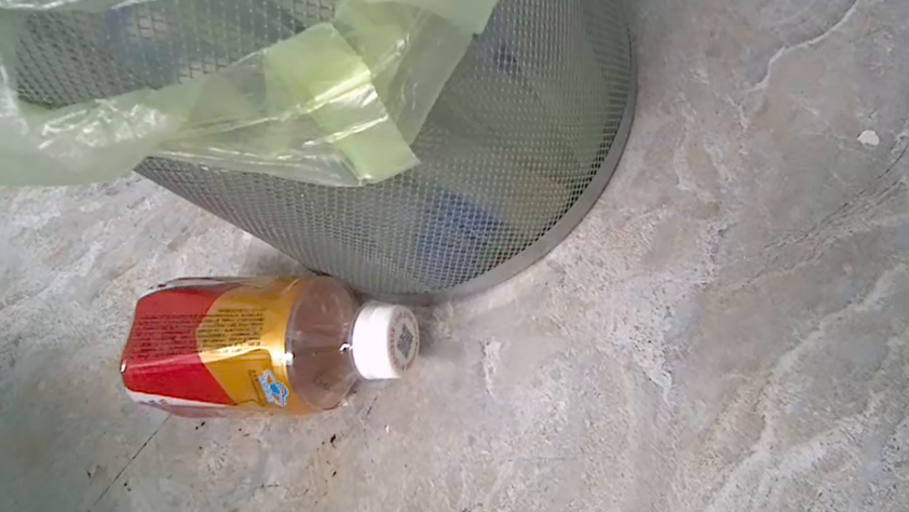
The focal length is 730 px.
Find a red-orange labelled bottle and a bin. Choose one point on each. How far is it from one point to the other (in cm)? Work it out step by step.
Red-orange labelled bottle: at (261, 348), depth: about 30.9 cm
Bin: at (520, 137), depth: about 28.6 cm
Difference in the image plane: about 13.7 cm
Depth difference = 30.9 - 28.6 = 2.3 cm
Straight-line distance = sqrt(difference in the image plane^2 + depth difference^2) = sqrt(13.7^2 + 2.3^2) = 13.9 cm
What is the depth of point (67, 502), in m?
0.374
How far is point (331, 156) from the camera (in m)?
0.202
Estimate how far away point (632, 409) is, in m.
0.307
